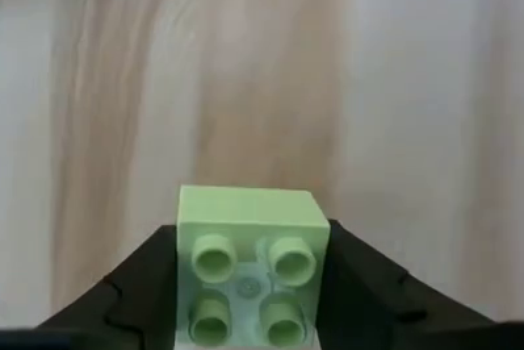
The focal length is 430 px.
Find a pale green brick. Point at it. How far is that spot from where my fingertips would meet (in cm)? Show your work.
Where the fingertips would meet: pixel (239, 240), depth ≈ 11.0 cm
Pale green brick: pixel (250, 269), depth ≈ 8.9 cm
Forward = object depth − fingertip depth = 8.9 − 11.0 = -2.1 cm
Right of the fingertips ≈ 0.0 cm
Down from the fingertips ≈ 0.2 cm
Total distance = √(forward² + right² + down²) = √((-2.1)² + 0.0² + 0.2²) = 2.1 cm
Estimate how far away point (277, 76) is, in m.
0.130
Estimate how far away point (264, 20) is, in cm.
12.7
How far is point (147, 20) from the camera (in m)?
0.126
